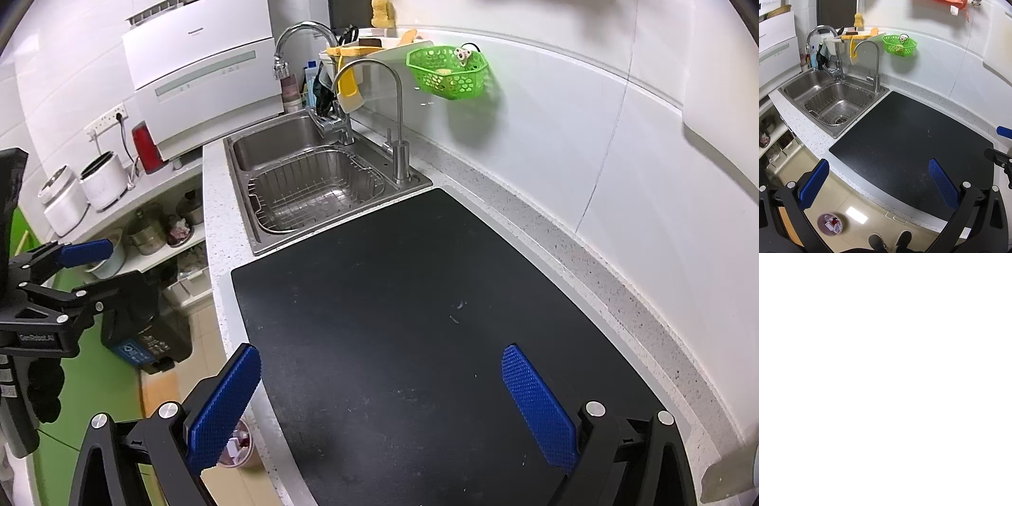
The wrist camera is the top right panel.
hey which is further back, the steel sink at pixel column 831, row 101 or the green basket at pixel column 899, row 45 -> The steel sink is the farther one.
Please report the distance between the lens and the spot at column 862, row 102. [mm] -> Somewhere near 657mm.
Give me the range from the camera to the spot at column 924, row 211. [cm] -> About 26.3cm.
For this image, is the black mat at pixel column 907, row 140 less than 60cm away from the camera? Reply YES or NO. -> YES
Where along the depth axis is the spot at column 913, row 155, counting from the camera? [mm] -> 385mm.
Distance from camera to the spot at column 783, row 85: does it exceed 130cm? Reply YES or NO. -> NO
